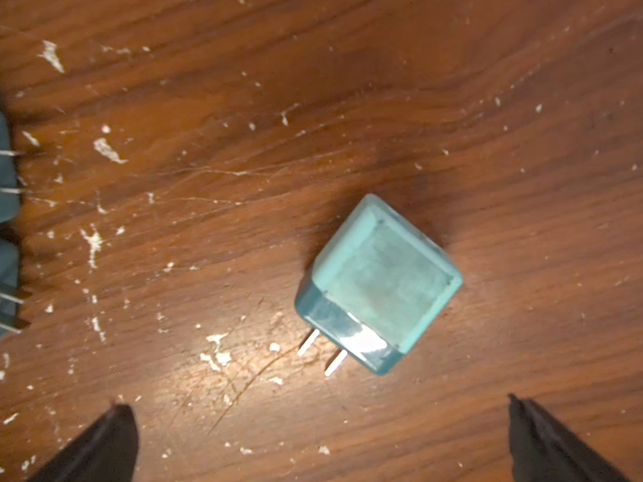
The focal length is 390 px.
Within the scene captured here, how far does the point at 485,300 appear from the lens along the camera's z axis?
0.525 feet

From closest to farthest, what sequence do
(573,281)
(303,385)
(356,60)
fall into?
(356,60), (573,281), (303,385)

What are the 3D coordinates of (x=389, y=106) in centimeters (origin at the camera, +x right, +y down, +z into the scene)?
(2.5, -4.6, 14.0)

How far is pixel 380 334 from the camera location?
138 mm

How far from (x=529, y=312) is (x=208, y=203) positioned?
0.134 meters

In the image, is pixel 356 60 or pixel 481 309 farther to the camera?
pixel 481 309

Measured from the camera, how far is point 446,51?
133 mm

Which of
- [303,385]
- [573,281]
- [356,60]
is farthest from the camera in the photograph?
[303,385]

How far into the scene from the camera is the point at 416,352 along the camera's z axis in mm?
168

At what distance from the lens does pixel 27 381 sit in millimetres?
185

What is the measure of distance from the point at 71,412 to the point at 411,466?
0.533 feet

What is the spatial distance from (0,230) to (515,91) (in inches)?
8.45

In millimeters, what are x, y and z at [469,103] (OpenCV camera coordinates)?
(53, -46, 138)

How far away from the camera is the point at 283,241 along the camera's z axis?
0.157 metres

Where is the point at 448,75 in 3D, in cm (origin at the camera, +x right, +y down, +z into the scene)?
(4.5, -5.5, 13.5)

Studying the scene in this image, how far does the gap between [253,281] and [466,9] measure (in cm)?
12.3

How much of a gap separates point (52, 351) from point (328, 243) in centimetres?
14.2

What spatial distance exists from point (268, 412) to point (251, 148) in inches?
4.38

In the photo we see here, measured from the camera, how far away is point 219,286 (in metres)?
0.165

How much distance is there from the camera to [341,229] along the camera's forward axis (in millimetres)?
139

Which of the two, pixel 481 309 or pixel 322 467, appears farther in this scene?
pixel 322 467

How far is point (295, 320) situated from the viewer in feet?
0.549
